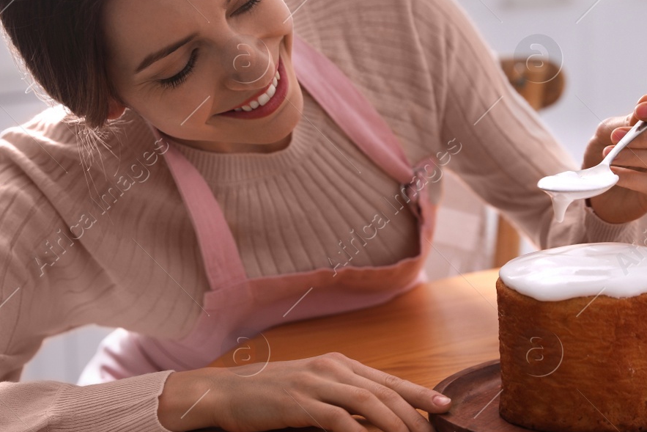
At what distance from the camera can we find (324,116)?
1343 millimetres

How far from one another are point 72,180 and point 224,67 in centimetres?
23

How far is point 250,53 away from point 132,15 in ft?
0.37

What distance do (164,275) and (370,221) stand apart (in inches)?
9.6

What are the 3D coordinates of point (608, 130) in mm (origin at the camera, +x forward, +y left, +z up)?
(1075, -264, 80)

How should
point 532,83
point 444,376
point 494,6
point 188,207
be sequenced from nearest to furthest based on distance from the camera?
point 444,376, point 188,207, point 532,83, point 494,6

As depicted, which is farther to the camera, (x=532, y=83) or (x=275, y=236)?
(x=532, y=83)

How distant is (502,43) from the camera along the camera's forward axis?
9.19 ft

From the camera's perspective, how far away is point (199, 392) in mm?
967

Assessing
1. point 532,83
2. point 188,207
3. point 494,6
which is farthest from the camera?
point 494,6

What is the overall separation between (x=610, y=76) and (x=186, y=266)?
197cm

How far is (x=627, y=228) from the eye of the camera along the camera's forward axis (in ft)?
3.83

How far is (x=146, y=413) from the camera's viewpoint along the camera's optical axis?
0.98 metres

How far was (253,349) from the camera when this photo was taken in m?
1.15

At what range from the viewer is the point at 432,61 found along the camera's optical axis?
1.40 meters

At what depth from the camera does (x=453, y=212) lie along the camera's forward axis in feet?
5.12

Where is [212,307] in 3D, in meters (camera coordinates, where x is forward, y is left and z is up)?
(1.26, 0.12, -0.10)

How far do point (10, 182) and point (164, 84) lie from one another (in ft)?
0.68

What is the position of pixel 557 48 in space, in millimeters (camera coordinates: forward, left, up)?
(2885, -581, 417)

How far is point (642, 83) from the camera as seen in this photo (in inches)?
120

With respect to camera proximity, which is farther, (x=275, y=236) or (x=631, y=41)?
(x=631, y=41)

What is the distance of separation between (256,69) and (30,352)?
0.39 m
